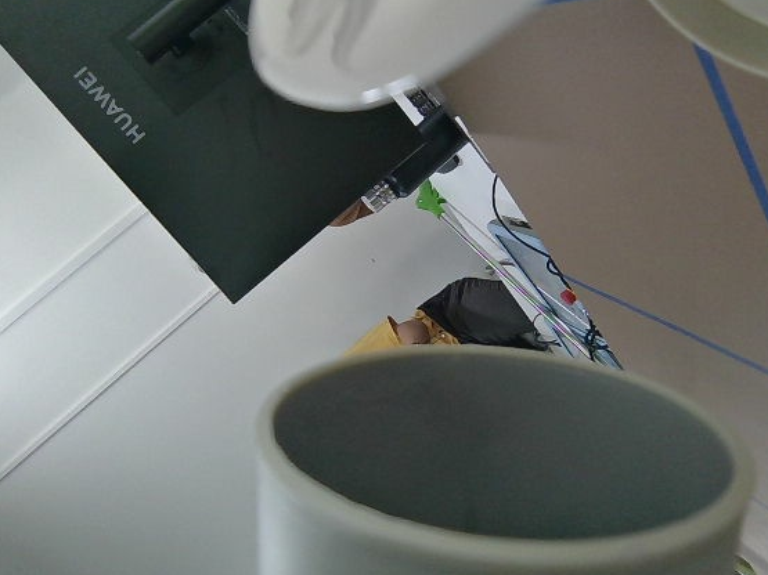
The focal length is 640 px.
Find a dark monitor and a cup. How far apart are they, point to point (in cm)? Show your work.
Dark monitor: pixel (242, 172), depth ≈ 76.7 cm
Cup: pixel (471, 473), depth ≈ 14.6 cm
Difference in the image plane ≈ 27.0 cm
Depth difference = 76.7 - 14.6 = 62.1 cm
Distance = sqrt(difference in the image plane^2 + depth difference^2) = sqrt(27.0^2 + 62.1^2) = 67.7 cm
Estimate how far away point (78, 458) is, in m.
2.585
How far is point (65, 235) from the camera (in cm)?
238.5
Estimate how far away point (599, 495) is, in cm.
13.6
